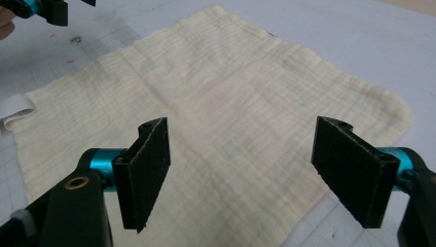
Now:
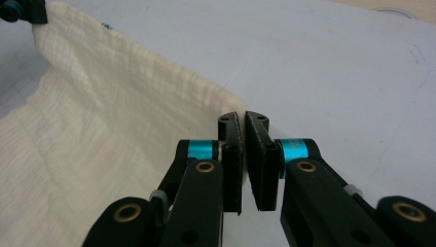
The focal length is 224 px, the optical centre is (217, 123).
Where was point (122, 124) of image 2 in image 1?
[234, 73]
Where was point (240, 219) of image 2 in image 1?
hidden
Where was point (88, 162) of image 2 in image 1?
[199, 97]
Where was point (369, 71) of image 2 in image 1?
out of view
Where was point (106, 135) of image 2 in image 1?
[215, 80]
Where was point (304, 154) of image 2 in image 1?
on the gripper
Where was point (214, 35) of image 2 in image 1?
[316, 25]
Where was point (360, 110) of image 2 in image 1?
out of view
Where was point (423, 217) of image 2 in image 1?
on the gripper
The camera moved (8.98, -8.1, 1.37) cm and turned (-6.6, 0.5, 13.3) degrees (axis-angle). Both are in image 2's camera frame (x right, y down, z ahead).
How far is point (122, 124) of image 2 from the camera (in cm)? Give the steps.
Same point in image 1: (234, 73)
Lens distortion: small
With the camera's turn undone = (234, 73) rotated by (6.6, -0.5, -13.3) degrees = (217, 43)
Parallax in x = 217 - 122 = 95 px
Pixels from centre = 217 - 217 = 0 px
Depth = (focal length · move right - pixels from centre · move ahead) / parallax = (224 · 8.98 - 0 · 1.37) / 95 = (2011.52 - 0) / 95 = 2011.52 / 95 = 21.2 cm
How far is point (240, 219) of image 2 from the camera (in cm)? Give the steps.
Same point in image 1: hidden, so can't triangulate
Depth ≈ 15.1 cm
